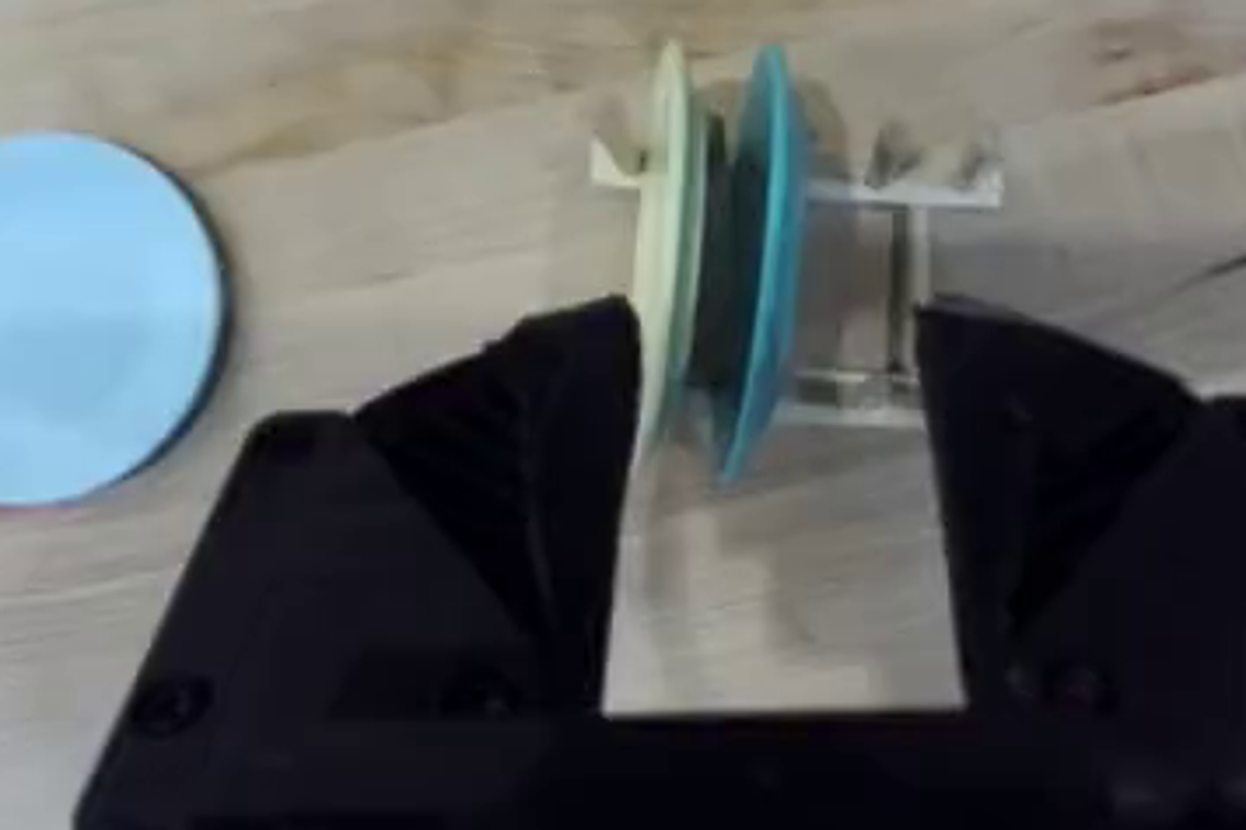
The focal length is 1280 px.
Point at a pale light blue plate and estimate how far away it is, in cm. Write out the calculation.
Position in the image: (36, 313)
Endpoints: (38, 131), (38, 506)
Apparent size = 506 - 131 = 375 px
Real size: about 11.6 cm
Depth = focal length * real size / apparent size = 1280 * 11.6 / 375 = 39.6 cm
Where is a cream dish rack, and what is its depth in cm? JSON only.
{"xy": [911, 190], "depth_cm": 39.8}
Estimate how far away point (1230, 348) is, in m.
0.40
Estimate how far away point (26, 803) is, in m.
0.38
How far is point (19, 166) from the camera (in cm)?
40.2
